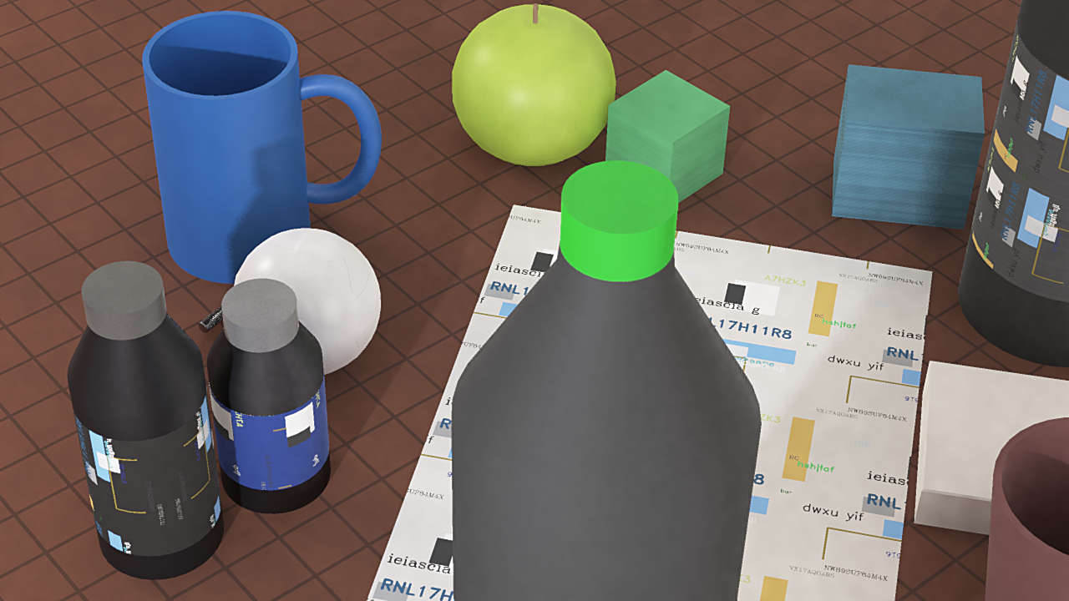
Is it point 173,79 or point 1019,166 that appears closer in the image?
point 1019,166

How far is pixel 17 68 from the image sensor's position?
1.070 m

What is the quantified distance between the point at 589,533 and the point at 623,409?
0.120 feet

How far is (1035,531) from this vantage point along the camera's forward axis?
0.788 m

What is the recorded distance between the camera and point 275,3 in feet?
3.679

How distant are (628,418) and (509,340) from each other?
0.041 m

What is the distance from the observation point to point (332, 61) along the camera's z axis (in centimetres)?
108.1

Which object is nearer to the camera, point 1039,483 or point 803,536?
point 1039,483

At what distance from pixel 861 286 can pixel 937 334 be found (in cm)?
4.6

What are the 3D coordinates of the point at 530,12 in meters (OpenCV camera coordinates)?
(-0.002, -0.145, 0.985)

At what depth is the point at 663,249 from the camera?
504 mm

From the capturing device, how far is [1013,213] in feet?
2.869

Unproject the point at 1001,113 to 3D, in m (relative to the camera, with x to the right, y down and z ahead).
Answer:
(0.206, -0.083, 0.867)

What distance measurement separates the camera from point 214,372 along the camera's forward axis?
79.6 centimetres

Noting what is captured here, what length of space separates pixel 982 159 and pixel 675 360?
21.72 inches

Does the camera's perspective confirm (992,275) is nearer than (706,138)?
Yes

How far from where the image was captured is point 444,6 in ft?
3.684
